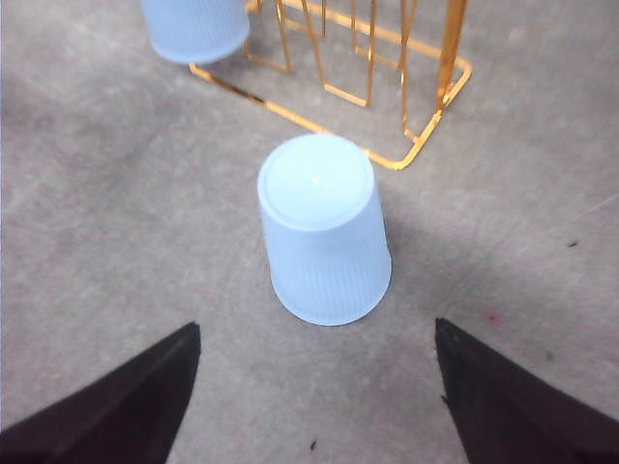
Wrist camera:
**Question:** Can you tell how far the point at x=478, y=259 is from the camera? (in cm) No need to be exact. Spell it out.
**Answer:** Twenty-nine centimetres.

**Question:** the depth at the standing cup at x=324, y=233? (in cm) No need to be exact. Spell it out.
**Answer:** Twenty centimetres.

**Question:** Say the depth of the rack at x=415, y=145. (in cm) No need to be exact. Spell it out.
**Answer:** Thirty-four centimetres.

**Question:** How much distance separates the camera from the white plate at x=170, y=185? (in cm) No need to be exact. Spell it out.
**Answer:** White plate not found.

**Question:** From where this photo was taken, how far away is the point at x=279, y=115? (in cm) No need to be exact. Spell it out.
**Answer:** Thirty-seven centimetres.

